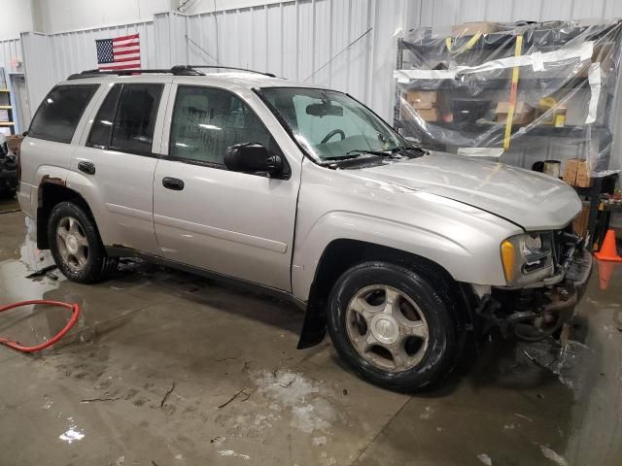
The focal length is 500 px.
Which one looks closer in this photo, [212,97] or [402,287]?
[402,287]

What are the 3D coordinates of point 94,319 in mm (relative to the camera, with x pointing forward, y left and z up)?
(3684, 1598, -643)

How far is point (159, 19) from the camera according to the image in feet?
29.8

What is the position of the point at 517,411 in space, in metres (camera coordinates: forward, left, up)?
(2.62, -1.08, -0.94)

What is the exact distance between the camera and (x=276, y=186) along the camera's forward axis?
293cm

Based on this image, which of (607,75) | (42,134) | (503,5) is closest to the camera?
(42,134)

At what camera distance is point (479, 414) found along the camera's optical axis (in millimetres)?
2592

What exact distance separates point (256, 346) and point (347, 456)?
1.20m

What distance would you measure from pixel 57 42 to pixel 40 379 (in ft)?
37.2

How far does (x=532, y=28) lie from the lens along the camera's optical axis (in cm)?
521

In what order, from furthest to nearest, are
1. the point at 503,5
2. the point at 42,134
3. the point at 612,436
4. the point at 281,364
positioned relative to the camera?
1. the point at 503,5
2. the point at 42,134
3. the point at 281,364
4. the point at 612,436

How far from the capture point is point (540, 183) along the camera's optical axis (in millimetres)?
3088

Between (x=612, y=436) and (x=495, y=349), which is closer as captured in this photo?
(x=612, y=436)

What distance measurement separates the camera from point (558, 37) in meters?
5.09

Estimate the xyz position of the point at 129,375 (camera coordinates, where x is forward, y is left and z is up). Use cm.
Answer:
(294, 107, -84)

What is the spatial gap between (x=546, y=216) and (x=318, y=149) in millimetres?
1320

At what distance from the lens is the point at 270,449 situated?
7.58 feet

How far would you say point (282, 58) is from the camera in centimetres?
785

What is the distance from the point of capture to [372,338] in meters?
2.76

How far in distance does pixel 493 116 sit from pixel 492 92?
0.85 feet

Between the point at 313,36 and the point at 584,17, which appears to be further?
the point at 313,36

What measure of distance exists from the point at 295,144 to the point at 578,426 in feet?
6.95

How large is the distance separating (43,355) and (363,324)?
6.71 ft
